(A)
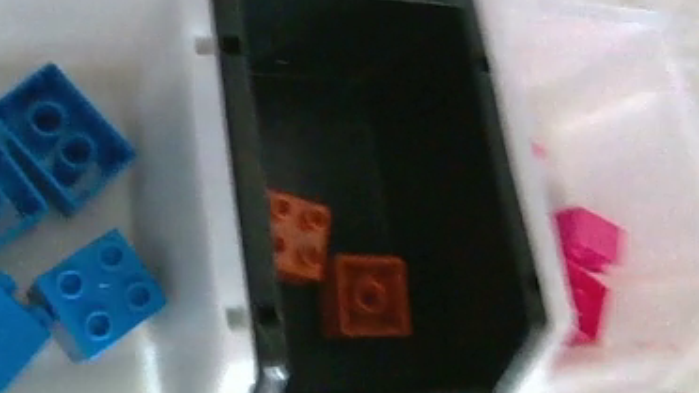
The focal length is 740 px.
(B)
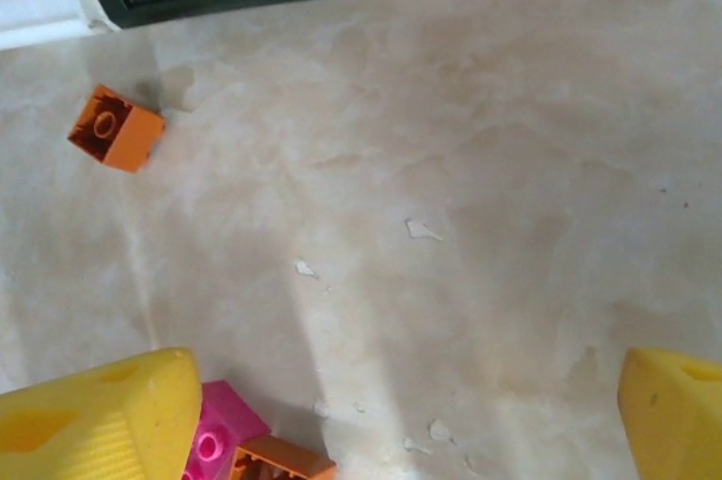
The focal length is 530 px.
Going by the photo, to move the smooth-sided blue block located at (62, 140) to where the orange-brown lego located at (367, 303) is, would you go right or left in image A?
right
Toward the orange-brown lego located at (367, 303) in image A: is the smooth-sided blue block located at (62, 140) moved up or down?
down
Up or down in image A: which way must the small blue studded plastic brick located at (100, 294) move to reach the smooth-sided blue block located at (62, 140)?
up
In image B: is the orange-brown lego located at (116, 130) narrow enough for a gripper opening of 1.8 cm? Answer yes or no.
no
